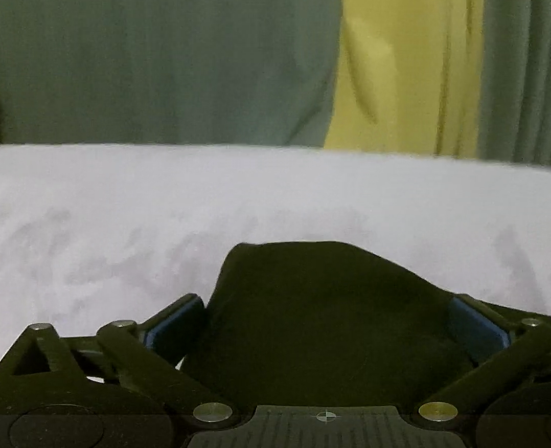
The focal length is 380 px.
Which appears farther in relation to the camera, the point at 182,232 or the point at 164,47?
the point at 164,47

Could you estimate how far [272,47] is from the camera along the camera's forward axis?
2.578 ft

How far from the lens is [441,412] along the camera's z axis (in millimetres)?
59

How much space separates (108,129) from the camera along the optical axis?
3.361 feet

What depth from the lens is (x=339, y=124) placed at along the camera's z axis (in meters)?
0.806

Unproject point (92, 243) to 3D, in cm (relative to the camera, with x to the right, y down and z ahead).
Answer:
(-12.4, 1.4, 23.4)

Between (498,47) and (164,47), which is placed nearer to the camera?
(498,47)

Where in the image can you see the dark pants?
(324, 321)

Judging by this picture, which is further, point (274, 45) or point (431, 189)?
point (274, 45)

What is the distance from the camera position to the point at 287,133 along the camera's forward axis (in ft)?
2.827

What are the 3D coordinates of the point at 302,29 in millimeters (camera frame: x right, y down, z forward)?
(48, -411, 732)

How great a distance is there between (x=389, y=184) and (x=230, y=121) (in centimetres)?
71.4

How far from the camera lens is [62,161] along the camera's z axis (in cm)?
35.0

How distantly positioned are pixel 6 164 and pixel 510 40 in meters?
1.004

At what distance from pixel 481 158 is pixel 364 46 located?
1.523 ft

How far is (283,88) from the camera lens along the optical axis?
2.702 ft

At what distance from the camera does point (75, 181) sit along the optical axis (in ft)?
1.010

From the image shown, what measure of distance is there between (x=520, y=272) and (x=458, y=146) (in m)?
0.797
